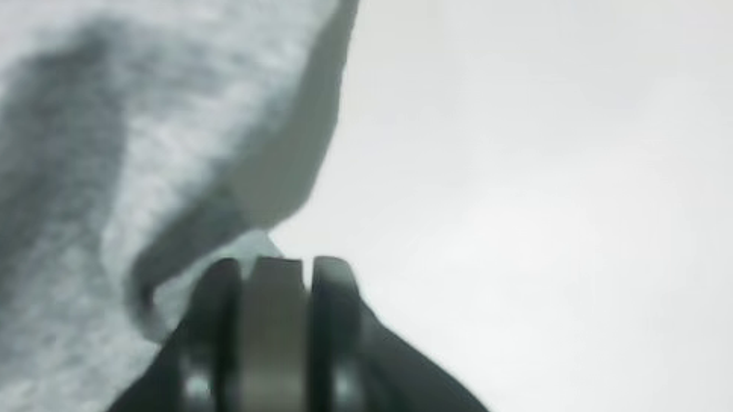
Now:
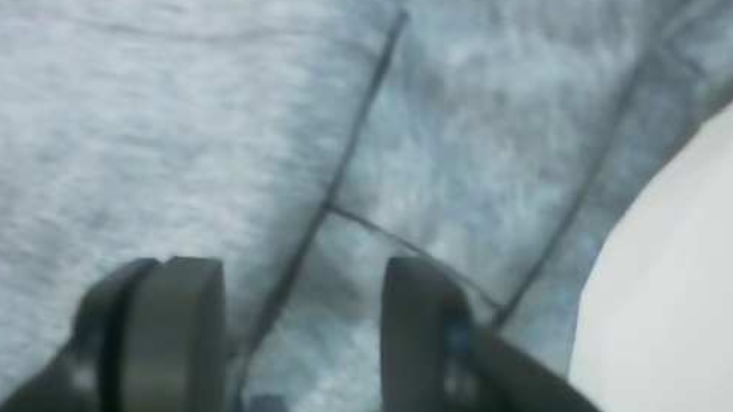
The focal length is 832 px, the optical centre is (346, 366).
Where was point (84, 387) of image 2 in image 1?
on the gripper
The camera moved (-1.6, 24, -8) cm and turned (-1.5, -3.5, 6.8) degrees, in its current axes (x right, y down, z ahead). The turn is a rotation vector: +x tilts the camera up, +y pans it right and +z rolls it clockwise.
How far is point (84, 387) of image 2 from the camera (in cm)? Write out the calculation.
Match in image 1: it moves with the camera, so can't triangulate
Depth by eye ≈ 9.0 cm
